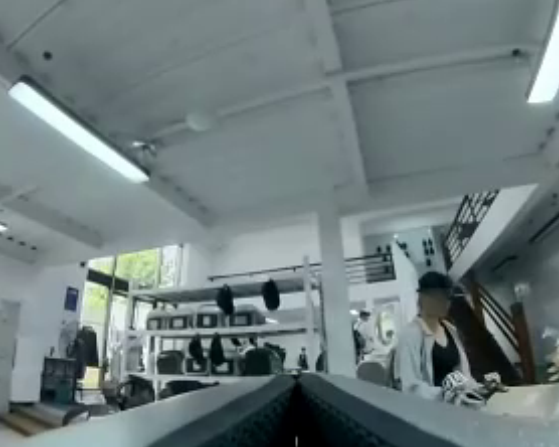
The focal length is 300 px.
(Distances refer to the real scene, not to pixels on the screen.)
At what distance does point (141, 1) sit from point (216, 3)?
420 mm

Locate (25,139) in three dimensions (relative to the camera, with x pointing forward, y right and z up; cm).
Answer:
(230.1, -232.9, 75.1)

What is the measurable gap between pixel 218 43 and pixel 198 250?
6185mm

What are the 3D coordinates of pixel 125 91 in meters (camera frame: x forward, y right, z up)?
(1.972, -1.110, 0.939)

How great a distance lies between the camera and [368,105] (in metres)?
2.163

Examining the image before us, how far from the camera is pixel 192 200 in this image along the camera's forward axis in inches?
135.22

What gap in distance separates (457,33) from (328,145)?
1362 mm

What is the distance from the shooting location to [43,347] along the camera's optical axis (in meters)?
4.208

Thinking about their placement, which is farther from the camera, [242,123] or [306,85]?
[242,123]

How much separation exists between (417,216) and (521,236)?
3.036 meters

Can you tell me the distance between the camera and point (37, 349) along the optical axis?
4103 mm

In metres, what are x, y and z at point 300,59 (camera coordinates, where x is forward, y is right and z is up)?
(1.794, 0.125, 1.047)

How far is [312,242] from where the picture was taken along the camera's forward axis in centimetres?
688.3

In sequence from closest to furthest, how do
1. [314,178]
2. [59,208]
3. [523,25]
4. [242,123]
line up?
[523,25] < [242,123] < [314,178] < [59,208]

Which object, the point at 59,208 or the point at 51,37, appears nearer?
the point at 51,37

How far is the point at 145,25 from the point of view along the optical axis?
1532 mm

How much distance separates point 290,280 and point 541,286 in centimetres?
522.6

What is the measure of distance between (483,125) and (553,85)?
927 mm

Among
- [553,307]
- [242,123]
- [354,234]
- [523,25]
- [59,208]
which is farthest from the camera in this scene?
[354,234]

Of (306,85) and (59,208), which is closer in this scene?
(306,85)

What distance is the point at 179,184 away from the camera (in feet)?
10.282

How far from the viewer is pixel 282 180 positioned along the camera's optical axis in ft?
10.234

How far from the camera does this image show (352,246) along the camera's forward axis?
340.60 inches
